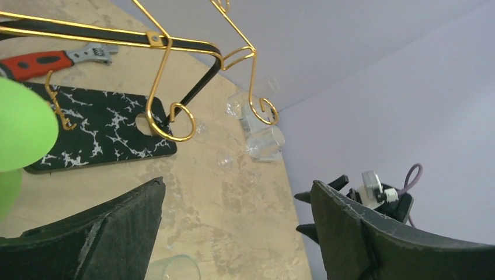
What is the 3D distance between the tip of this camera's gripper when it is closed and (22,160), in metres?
0.149

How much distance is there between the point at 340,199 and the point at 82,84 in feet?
1.670

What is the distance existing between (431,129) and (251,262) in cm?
69.5

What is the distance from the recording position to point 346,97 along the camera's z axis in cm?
100.4

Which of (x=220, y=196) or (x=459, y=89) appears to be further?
(x=459, y=89)

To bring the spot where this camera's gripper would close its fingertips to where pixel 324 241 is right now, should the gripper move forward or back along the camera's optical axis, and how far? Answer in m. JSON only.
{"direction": "back", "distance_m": 0.030}

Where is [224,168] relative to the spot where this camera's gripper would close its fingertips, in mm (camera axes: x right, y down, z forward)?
(-66, 48, 545)

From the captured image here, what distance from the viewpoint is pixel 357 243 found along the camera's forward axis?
8.4 cm

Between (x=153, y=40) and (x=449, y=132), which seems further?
(x=449, y=132)

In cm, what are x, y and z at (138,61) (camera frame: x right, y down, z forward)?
(-26.8, -19.2, 59.2)

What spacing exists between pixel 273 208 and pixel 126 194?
0.739m

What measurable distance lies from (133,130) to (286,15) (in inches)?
20.84

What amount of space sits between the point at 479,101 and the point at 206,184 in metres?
0.838

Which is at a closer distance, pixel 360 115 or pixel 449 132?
pixel 449 132

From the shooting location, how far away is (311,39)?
2.679 ft

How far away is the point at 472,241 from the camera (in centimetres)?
67.1

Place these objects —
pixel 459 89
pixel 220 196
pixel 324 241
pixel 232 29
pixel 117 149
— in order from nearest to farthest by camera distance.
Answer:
1. pixel 324 241
2. pixel 117 149
3. pixel 220 196
4. pixel 232 29
5. pixel 459 89

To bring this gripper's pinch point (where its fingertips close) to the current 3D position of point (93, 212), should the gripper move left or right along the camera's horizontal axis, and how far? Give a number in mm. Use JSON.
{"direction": "left", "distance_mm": 50}

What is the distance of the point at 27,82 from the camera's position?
1.205 feet

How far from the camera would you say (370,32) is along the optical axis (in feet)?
2.709

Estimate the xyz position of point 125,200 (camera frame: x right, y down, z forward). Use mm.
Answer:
(-52, 24, 103)

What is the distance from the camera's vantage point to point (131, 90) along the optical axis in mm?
542

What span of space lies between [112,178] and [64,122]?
11.6cm

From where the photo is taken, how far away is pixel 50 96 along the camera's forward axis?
0.384m

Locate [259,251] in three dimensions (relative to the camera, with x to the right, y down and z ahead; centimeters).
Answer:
(2.0, 29.2, 67.0)

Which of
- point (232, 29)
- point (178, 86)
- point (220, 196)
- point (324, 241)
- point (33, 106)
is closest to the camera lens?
point (324, 241)

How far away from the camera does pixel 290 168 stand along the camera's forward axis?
3.502 ft
